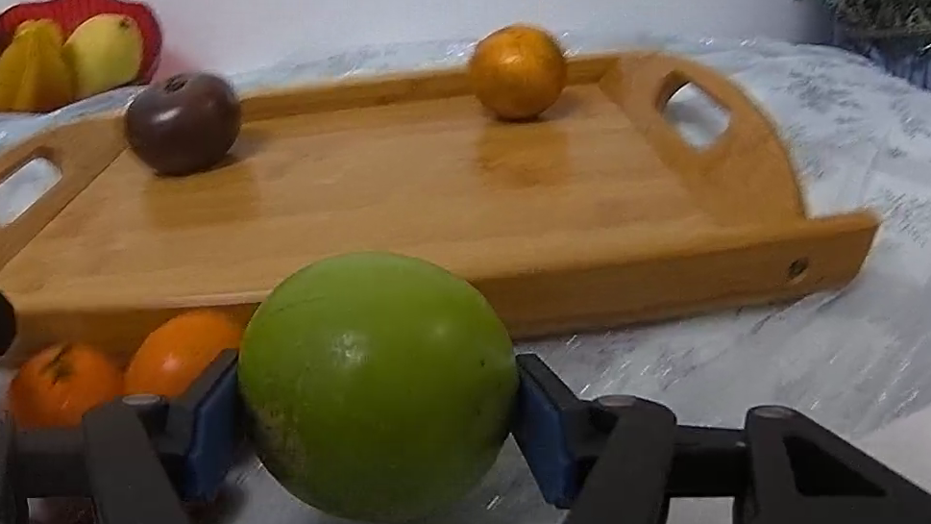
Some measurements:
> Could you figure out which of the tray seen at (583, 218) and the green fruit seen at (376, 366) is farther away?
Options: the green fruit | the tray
the tray
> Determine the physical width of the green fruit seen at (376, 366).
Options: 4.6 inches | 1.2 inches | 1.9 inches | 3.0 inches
1.9 inches
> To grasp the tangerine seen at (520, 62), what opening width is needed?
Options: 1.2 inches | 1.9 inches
1.9 inches
